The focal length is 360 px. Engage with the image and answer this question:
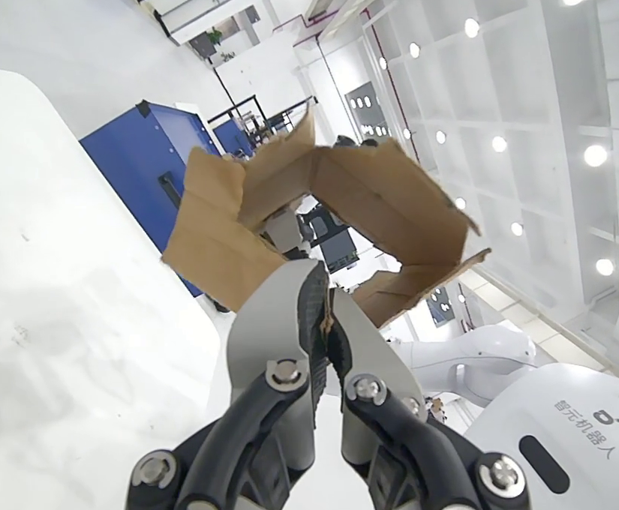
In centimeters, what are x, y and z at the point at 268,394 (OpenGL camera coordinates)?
(-1.0, -3.3, -8.4)

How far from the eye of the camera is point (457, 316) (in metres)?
6.778

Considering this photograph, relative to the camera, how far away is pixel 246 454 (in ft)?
0.237

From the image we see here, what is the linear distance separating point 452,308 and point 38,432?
7.226 m

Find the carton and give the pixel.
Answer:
(338, 205)

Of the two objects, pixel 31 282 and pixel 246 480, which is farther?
pixel 31 282

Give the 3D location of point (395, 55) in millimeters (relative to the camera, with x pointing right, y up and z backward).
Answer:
(1689, 3889, -7291)

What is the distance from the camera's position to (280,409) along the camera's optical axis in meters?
0.083

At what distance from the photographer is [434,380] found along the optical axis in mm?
578

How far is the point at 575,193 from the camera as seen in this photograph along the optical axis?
4.584m

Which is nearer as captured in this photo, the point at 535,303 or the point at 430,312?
the point at 535,303

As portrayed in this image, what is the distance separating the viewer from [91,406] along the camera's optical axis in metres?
0.384

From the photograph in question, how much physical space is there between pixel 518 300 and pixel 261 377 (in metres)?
7.404

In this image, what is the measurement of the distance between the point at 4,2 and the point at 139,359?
2.711 m

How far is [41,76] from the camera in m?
2.103

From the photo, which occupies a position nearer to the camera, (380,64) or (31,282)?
(31,282)

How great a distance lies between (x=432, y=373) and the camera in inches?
22.70

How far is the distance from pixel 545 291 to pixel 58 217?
685.8cm
